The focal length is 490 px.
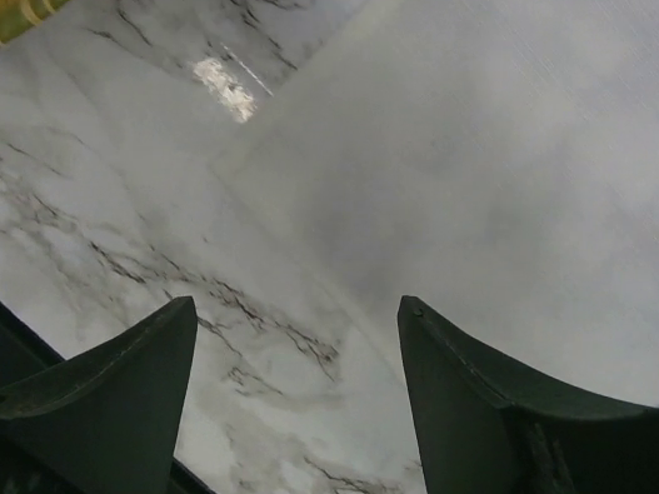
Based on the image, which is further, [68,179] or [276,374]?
[276,374]

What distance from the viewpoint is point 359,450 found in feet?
0.815

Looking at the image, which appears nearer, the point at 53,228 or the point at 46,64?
the point at 46,64

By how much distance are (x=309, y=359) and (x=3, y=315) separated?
0.160 metres

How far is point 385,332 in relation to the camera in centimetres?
22.1

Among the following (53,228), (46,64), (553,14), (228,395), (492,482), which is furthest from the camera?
(228,395)

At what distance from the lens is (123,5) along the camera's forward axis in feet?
0.606

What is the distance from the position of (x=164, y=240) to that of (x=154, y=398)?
0.399 ft

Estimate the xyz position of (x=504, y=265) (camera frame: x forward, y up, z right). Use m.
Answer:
(0.203, -0.008, 0.072)

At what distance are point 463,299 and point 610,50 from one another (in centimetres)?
10.7

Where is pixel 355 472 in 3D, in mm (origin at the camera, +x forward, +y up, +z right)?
(254, -116, 13)

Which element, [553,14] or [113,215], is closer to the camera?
[553,14]

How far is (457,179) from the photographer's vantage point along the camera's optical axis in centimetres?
19.3

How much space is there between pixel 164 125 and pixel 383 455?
188mm

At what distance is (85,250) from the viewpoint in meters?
0.227

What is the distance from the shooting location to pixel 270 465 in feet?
0.853

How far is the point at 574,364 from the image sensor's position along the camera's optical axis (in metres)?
0.215

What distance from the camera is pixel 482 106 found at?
18.2 cm

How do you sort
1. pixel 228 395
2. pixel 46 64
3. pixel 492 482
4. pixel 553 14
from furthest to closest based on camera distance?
pixel 228 395, pixel 46 64, pixel 553 14, pixel 492 482

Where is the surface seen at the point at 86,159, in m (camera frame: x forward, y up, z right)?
(0.210, 0.038, -0.106)

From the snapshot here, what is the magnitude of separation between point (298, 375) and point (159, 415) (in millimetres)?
128

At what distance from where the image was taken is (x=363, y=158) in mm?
194

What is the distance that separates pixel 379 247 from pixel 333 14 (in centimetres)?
9.2
